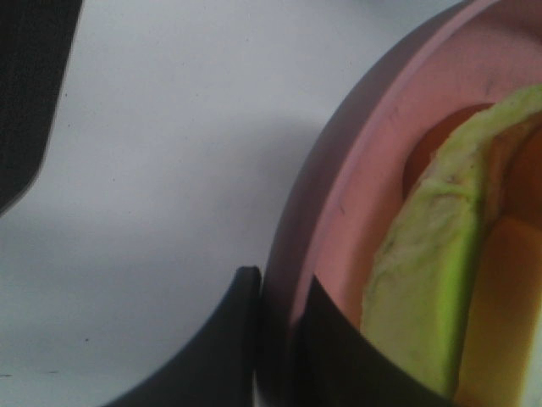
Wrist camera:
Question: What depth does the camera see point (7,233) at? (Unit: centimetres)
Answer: About 22.7 cm.

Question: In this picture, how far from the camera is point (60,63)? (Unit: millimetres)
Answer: The depth is 225 mm.

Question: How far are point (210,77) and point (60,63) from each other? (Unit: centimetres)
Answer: The distance is about 8.3 cm.

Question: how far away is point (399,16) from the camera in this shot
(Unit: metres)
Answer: It's roughly 0.330 m from the lens.

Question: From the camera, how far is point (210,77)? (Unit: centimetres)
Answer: Maybe 26.5 cm.

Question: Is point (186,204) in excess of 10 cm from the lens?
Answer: Yes

